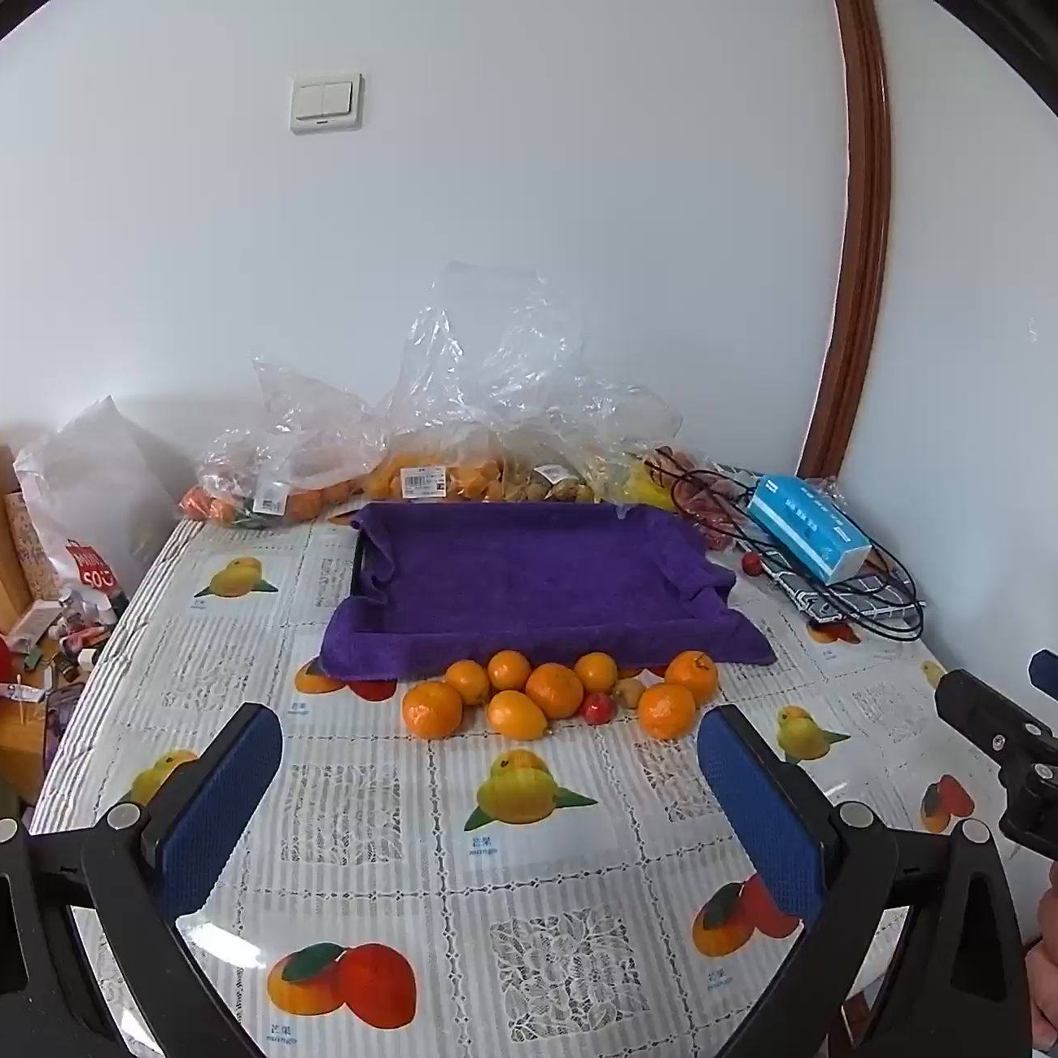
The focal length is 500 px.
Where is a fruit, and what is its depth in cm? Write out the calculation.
Location: (557, 692)
Opposite edges: (537, 669), (576, 711)
Apparent span = √((576 - 537)² + (711 - 669)²) = 57 px
Real span ≈ 4.2 cm
Distance from the camera = focal length · real span / apparent span = 500 · 4.2 / 57 = 36.8 cm
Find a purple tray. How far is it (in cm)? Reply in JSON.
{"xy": [541, 570], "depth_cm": 49.7}
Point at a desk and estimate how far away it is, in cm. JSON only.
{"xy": [419, 855], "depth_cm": 25.6}
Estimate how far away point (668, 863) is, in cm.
25.4
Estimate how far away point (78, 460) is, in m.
0.445
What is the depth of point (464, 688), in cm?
34.7
